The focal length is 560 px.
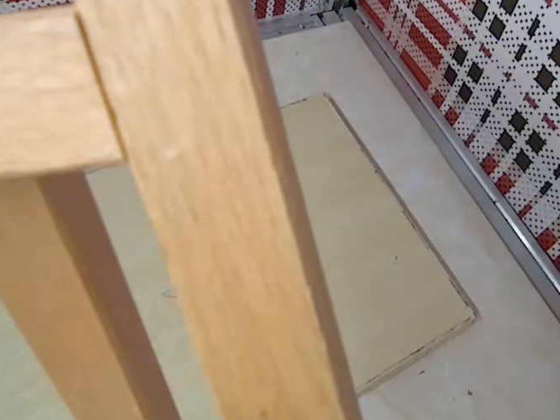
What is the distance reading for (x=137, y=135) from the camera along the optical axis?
0.224ft

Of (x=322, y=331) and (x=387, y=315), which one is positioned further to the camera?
(x=387, y=315)

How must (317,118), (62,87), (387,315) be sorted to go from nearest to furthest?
1. (62,87)
2. (387,315)
3. (317,118)

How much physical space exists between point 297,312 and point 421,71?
0.727 meters

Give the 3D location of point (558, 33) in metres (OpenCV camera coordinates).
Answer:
(0.282, -0.166, 0.531)

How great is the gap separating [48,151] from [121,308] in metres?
0.060

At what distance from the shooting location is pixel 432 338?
543mm

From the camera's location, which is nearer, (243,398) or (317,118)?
(243,398)

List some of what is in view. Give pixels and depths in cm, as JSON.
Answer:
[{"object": "long slat", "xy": [174, 101], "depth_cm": 6.7}]

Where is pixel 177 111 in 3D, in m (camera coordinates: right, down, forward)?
(-0.012, -0.011, 0.067)

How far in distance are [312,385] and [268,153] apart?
3.1cm

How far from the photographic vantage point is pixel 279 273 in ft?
0.239

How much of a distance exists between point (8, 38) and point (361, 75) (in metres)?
0.686

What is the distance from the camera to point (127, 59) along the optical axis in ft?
0.215

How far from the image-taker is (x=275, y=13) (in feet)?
2.684

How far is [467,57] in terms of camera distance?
26.03 inches

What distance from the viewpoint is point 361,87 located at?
2.334ft

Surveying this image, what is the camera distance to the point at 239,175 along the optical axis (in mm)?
69
